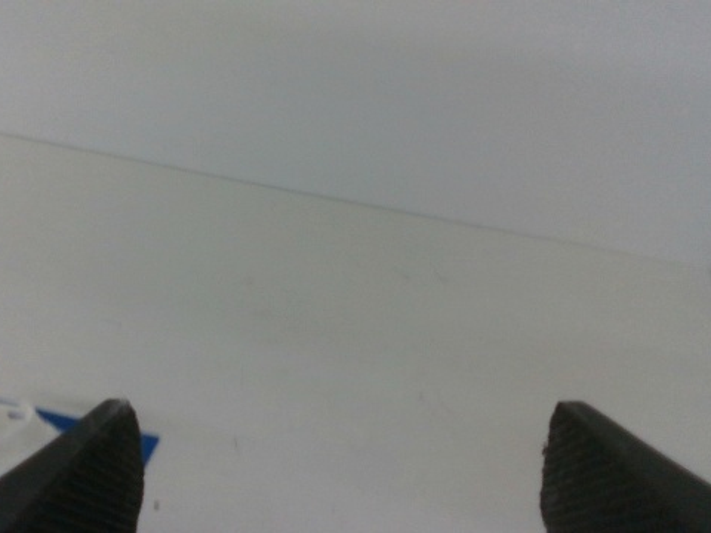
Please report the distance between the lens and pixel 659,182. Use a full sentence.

The distance from the camera to pixel 659,182 is 58 cm.

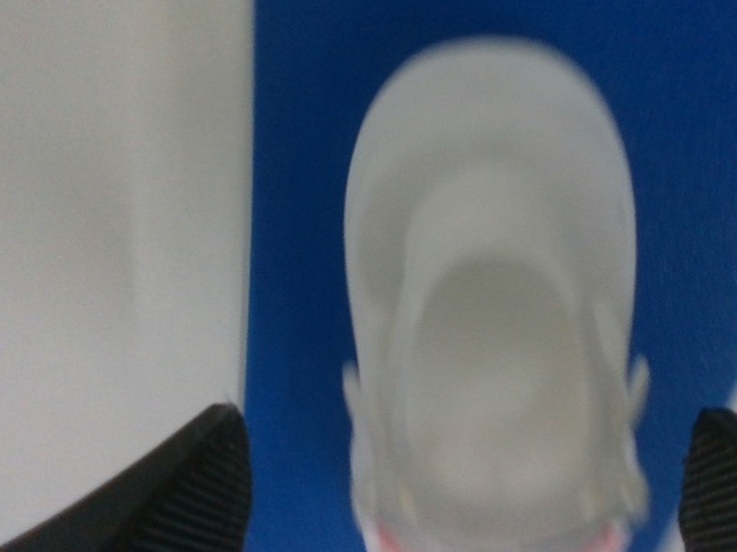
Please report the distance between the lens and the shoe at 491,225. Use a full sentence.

The distance from the camera to the shoe at 491,225 is 13 cm.

